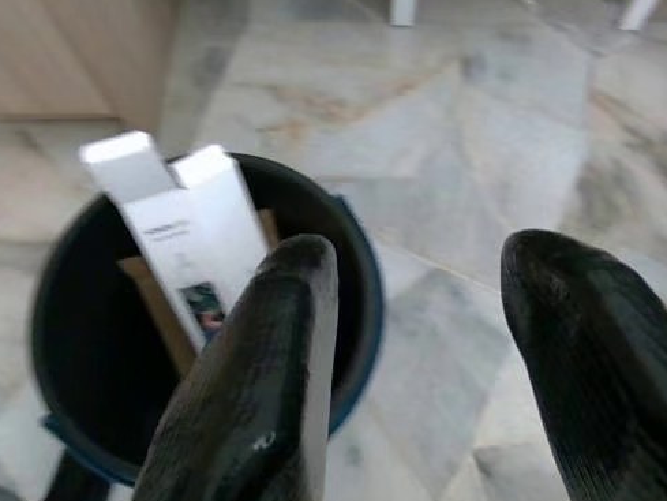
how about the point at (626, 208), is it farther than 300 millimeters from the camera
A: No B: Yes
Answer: B
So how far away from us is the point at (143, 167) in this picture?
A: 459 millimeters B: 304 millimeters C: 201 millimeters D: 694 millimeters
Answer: A
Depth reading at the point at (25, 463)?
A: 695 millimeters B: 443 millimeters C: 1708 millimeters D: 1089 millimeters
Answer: A
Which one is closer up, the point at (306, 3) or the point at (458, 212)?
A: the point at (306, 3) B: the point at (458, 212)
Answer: B
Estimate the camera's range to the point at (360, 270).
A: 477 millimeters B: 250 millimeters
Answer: A
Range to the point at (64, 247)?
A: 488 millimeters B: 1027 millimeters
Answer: A
